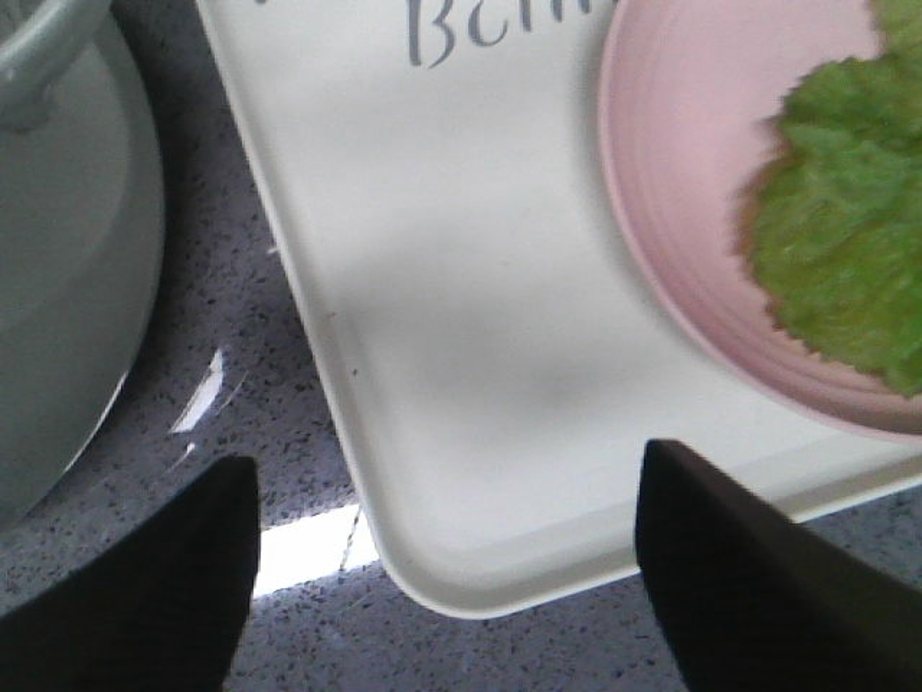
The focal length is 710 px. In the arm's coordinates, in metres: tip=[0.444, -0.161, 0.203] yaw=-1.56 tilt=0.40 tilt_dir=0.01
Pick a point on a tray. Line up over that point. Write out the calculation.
Tray: pixel (504, 364)
Spot straight below the gripper: (435, 410)
Gap right in the image: about 0.024 m
Gap up in the image: about 0.017 m
Image right, in the arm's axes = (cos(yaw), sin(yaw)) = (cos(-1.56), sin(-1.56)) = (0.011, -1.000)
Image up, in the arm's axes = (-sin(yaw), cos(yaw)) = (1.000, 0.011)
Move = gap right * image right + gap up * image up = 0.024 * (0.011, -1.000) + 0.017 * (1.000, 0.011) = (0.017, -0.024) m
Target = tip + move = (0.444, -0.161) + (0.017, -0.024) = (0.461, -0.185) m
Length of the move = sqrt(0.017^2 + (-0.024)^2) = 0.029 m
Lined up to begin with (within 0.02 m)? 0.029 >= 0.02, so no
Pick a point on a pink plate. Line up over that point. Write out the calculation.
Pink plate: pixel (699, 72)
Spot straight below the gripper: (435, 410)
Gap right in the image: about 0.090 m
Gap up in the image: about 0.119 m
Image right, in the arm's axes = (cos(yaw), sin(yaw)) = (cos(-1.56), sin(-1.56)) = (0.011, -1.000)
Image up, in the arm's axes = (-sin(yaw), cos(yaw)) = (1.000, 0.011)
Move = gap right * image right + gap up * image up = 0.090 * (0.011, -1.000) + 0.119 * (1.000, 0.011) = (0.120, -0.089) m
Target = tip + move = (0.444, -0.161) + (0.120, -0.089) = (0.564, -0.250) m
Length of the move = sqrt(0.120^2 + (-0.089)^2) = 0.149 m
Lined up to begin with (within 0.02 m)? 0.149 >= 0.02, so no
